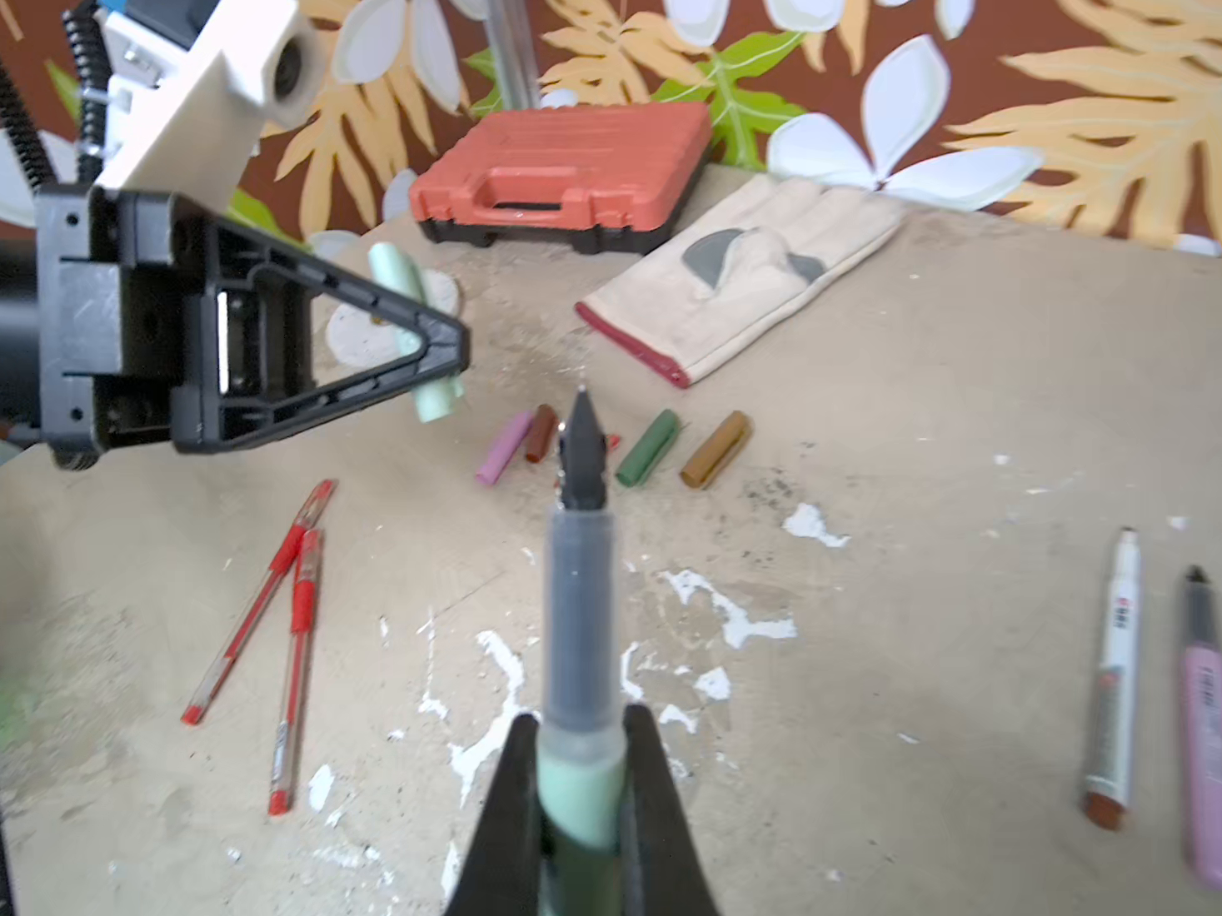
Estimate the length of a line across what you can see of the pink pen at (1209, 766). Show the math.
True size ~ 12.0 cm
Edge pixels: (1201, 569), (1214, 888)
Size in the image = sqrt((1214 - 1201)**2 + (888 - 569)**2) = 319 px
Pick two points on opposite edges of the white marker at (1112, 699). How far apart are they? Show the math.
True size ~ 12.7 cm
Edge pixels: (1103, 827), (1125, 528)
Size in the image = sqrt((1125 - 1103)**2 + (827 - 528)**2) = 300 px
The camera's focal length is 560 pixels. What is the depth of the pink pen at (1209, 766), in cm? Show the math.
Distance from the camera = focal length * true size / size in the image = 560 * 12.0 / 319 = 21.1 cm
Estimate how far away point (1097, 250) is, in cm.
39.6
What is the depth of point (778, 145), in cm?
57.1
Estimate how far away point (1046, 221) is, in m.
0.45
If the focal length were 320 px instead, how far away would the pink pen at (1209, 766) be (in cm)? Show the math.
Distance from the camera = focal length * true size / size in the image = 320 * 12.0 / 319 = 12.0 cm
